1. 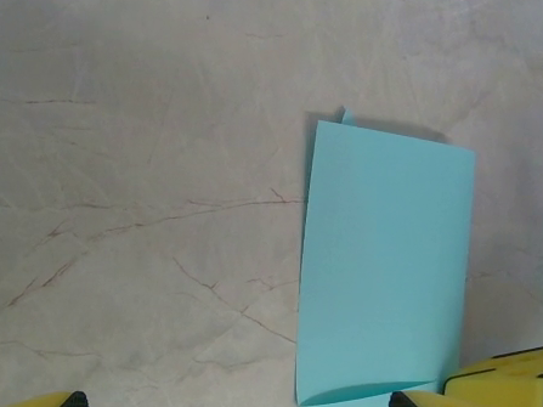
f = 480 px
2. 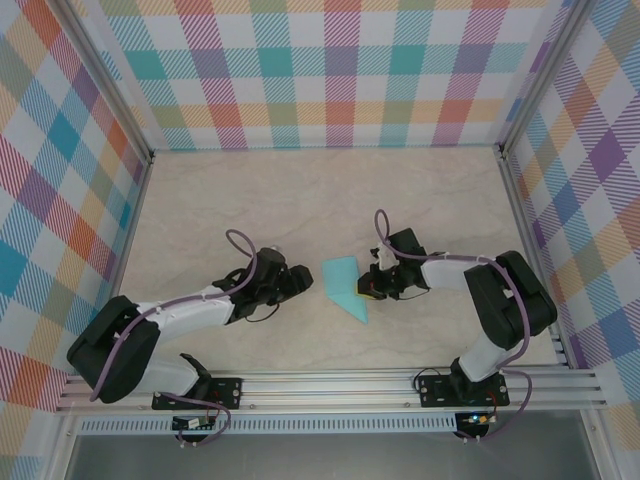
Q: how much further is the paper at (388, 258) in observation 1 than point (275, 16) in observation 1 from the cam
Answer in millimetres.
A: From the camera, the paper at (388, 258) in observation 1 is more distant than point (275, 16) in observation 1 by 34 mm.
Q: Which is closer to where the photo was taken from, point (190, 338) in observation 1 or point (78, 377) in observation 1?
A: When point (190, 338) in observation 1 and point (78, 377) in observation 1 are compared by distance to the camera, the closer is point (78, 377) in observation 1.
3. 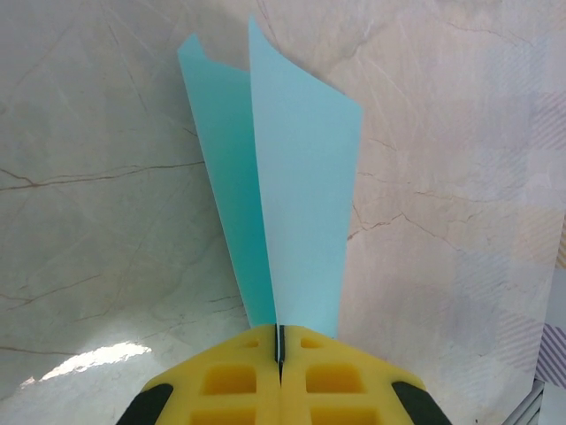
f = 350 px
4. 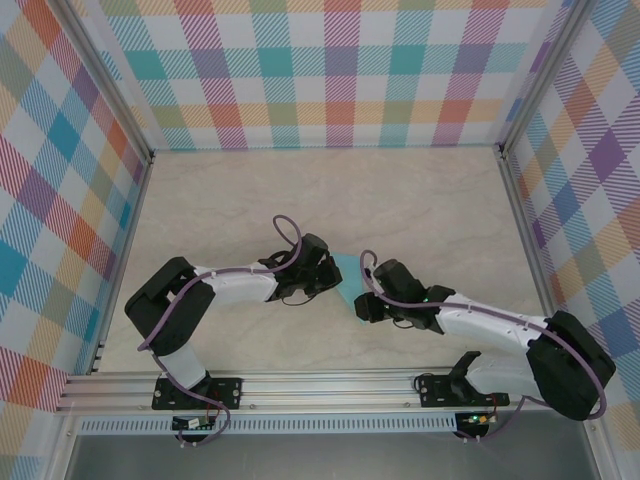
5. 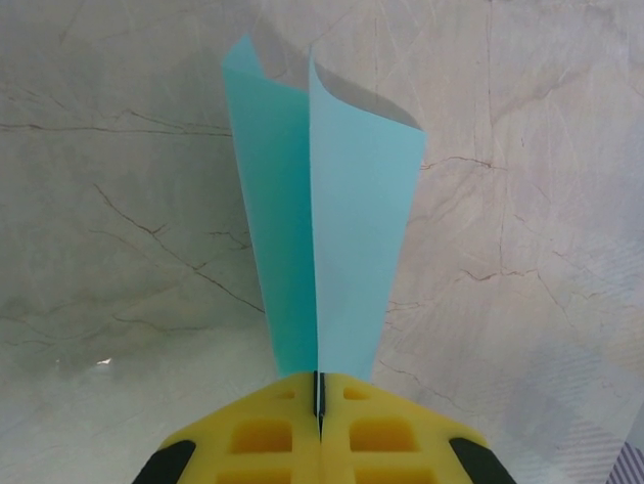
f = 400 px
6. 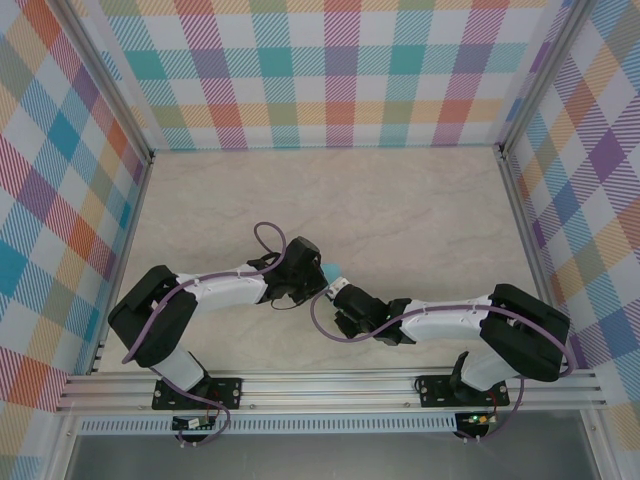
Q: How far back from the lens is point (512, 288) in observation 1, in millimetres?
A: Point (512, 288) in observation 1 is at a depth of 279 mm.
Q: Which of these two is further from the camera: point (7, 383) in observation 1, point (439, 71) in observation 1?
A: Of point (7, 383) in observation 1 and point (439, 71) in observation 1, the more distant from the viewpoint is point (439, 71) in observation 1.
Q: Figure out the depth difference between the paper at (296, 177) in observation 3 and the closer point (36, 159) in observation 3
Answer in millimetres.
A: Relative to the camera, the paper at (296, 177) in observation 3 is deeper than point (36, 159) in observation 3 by 55 mm.
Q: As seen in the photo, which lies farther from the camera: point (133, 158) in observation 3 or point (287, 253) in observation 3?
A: As for point (133, 158) in observation 3 and point (287, 253) in observation 3, the farther away is point (287, 253) in observation 3.
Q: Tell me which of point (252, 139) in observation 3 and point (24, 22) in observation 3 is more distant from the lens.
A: Between point (252, 139) in observation 3 and point (24, 22) in observation 3, the one lying at greater depth is point (252, 139) in observation 3.
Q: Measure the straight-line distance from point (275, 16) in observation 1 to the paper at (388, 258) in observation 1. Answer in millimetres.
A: The Euclidean distance from point (275, 16) in observation 1 to the paper at (388, 258) in observation 1 measures 101 mm.
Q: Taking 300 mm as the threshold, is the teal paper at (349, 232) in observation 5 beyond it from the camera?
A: no
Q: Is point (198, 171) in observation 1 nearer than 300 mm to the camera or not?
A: yes
